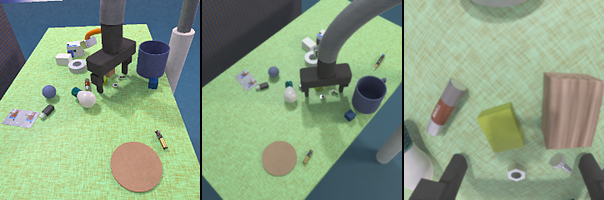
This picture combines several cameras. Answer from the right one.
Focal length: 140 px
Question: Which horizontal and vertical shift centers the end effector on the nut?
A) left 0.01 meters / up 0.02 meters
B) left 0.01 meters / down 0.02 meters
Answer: B

